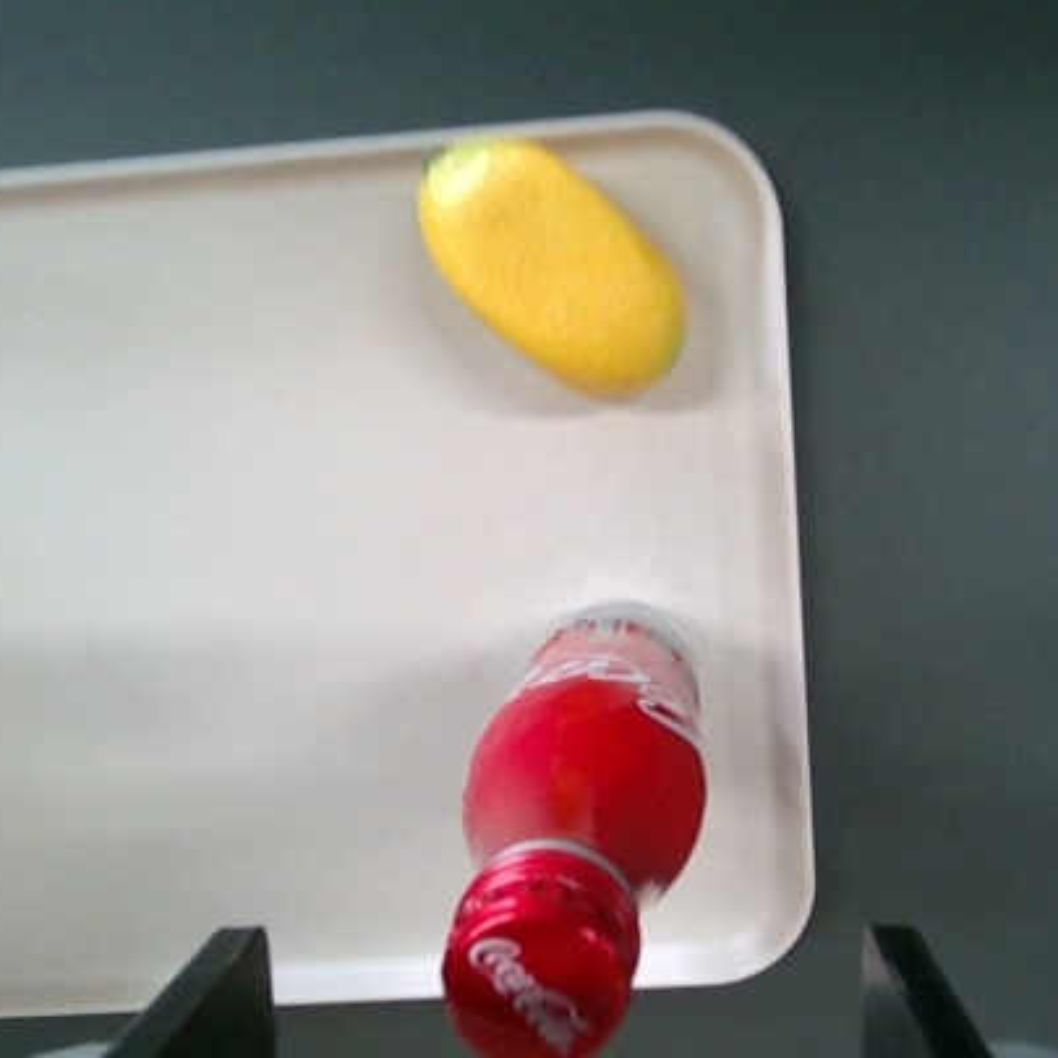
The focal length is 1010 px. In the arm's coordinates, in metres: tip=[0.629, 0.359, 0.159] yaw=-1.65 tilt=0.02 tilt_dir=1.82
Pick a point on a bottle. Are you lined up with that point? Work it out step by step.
Bottle: at (589, 779)
Going straight down, the gripper lands at: (557, 945)
Error right in the picture ~ 0.004 m
Error up in the picture ~ 0.014 m
Picture right, in the arm's axes = (cos(yaw), sin(yaw)) = (cos(-1.65), sin(-1.65)) = (-0.079, -0.997)
Picture up, in the arm's axes = (-sin(yaw), cos(yaw)) = (0.997, -0.079)
Move = error right * picture right + error up * picture up = 0.004 * (-0.079, -0.997) + 0.014 * (0.997, -0.079) = (0.014, -0.005) m
Goal = tip + move = (0.629, 0.359) + (0.014, -0.005) = (0.643, 0.354) m
Length of the move = sqrt(0.014**2 + (-0.005)**2) = 0.015 m
Lined up (within 0.02 m)? 0.015 < 0.02, so yes
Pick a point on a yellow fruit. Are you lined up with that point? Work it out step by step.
Yellow fruit: at (531, 244)
Going straight down, the gripper lands at: (557, 945)
Error right in the picture ~ -0.013 m
Error up in the picture ~ 0.129 m
Picture right, in the arm's axes = (cos(yaw), sin(yaw)) = (cos(-1.65), sin(-1.65)) = (-0.079, -0.997)
Picture up, in the arm's axes = (-sin(yaw), cos(yaw)) = (0.997, -0.079)
Move = error right * picture right + error up * picture up = -0.013 * (-0.079, -0.997) + 0.129 * (0.997, -0.079) = (0.130, 0.003) m
Goal = tip + move = (0.629, 0.359) + (0.130, 0.003) = (0.759, 0.362) m
Length of the move = sqrt(0.130**2 + 0.003**2) = 0.130 m
Lined up (within 0.02 m)? 0.130 >= 0.02, so no
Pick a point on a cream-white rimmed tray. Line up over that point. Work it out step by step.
Cream-white rimmed tray: at (194, 531)
Going straight down, the gripper lands at: (557, 945)
Error right in the picture ~ -0.128 m
Error up in the picture ~ 0.054 m
Picture right, in the arm's axes = (cos(yaw), sin(yaw)) = (cos(-1.65), sin(-1.65)) = (-0.079, -0.997)
Picture up, in the arm's axes = (-sin(yaw), cos(yaw)) = (0.997, -0.079)
Move = error right * picture right + error up * picture up = -0.128 * (-0.079, -0.997) + 0.054 * (0.997, -0.079) = (0.064, 0.123) m
Goal = tip + move = (0.629, 0.359) + (0.064, 0.123) = (0.693, 0.482) m
Length of the move = sqrt(0.064**2 + 0.123**2) = 0.139 m
Lined up before moving (within 0.02 m)? 0.139 >= 0.02, so no
